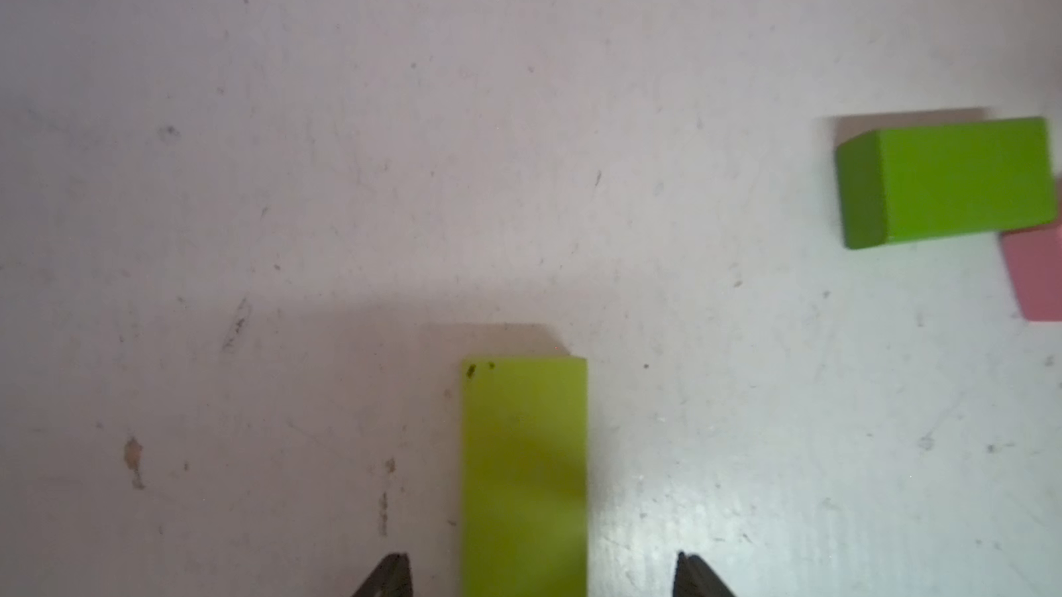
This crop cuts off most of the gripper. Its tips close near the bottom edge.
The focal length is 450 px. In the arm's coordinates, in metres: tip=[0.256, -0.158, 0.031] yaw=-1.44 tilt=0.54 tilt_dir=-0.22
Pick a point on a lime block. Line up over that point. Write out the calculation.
Lime block: pixel (523, 489)
Where the gripper would land: (533, 567)
Offset right in the image ≈ -0.003 m
Offset up in the image ≈ 0.017 m
Image right, in the arm's axes = (cos(yaw), sin(yaw)) = (cos(-1.44), sin(-1.44)) = (0.130, -0.991)
Image up, in the arm's axes = (-sin(yaw), cos(yaw)) = (0.991, 0.130)
Move = offset right * image right + offset up * image up = -0.003 * (0.130, -0.991) + 0.017 * (0.991, 0.130) = (0.016, 0.005) m
Goal = tip + move = (0.256, -0.158) + (0.016, 0.005) = (0.272, -0.153) m
Distance to move = sqrt(0.016^2 + 0.005^2) = 0.017 m
Lined up before moving (within 0.02 m)? 0.017 < 0.02, so yes
